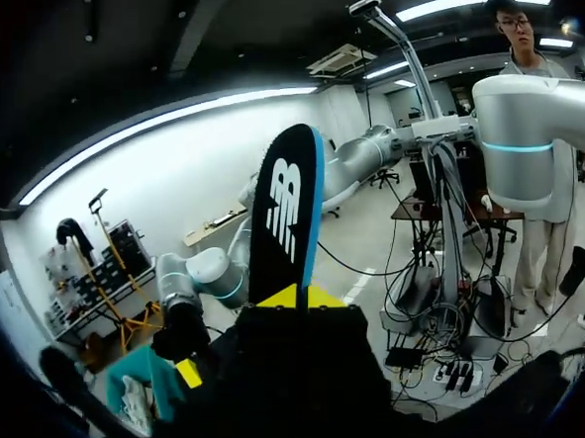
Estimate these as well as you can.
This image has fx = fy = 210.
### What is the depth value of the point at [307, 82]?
About 356.4 centimetres.

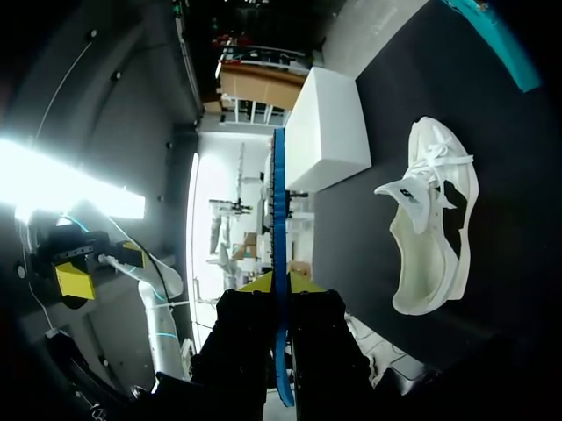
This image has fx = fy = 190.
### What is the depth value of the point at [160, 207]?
About 383.0 centimetres.

